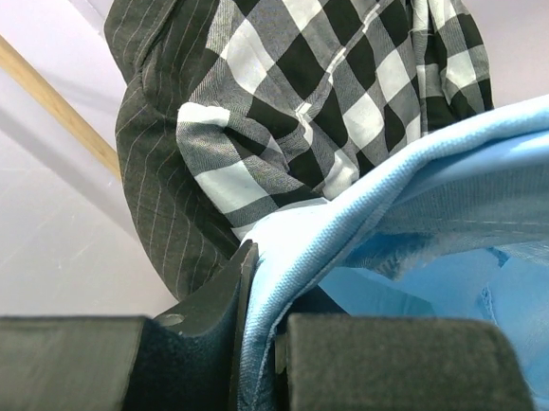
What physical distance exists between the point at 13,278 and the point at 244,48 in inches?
16.94

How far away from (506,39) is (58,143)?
2.369 feet

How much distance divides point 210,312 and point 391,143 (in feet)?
1.160

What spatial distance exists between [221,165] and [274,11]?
0.131m

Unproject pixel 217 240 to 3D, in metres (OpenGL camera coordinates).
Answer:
(-0.041, -0.025, -0.271)

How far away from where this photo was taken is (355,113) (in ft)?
1.141

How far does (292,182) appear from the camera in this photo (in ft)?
0.845

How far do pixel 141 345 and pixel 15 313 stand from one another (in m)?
0.557

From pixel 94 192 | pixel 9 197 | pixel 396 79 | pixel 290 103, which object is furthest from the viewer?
pixel 94 192

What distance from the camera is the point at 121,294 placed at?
0.613 m

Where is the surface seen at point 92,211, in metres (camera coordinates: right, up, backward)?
(-0.287, -0.010, -0.592)

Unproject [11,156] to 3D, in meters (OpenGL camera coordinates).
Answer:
(-0.350, 0.065, -0.501)

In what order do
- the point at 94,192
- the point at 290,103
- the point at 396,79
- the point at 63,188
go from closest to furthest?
the point at 290,103, the point at 396,79, the point at 63,188, the point at 94,192

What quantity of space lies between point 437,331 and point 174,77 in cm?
25.9

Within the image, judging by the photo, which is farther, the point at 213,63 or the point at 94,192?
the point at 94,192

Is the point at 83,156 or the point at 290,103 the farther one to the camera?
the point at 83,156

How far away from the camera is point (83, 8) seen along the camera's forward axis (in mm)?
669

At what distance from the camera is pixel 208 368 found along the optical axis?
0.049 metres

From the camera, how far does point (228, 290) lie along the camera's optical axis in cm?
9.2

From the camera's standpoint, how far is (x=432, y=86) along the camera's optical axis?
0.432 meters

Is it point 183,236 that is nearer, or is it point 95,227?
point 183,236

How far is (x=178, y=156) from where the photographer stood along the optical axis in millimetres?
254

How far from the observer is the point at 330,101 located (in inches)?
12.65
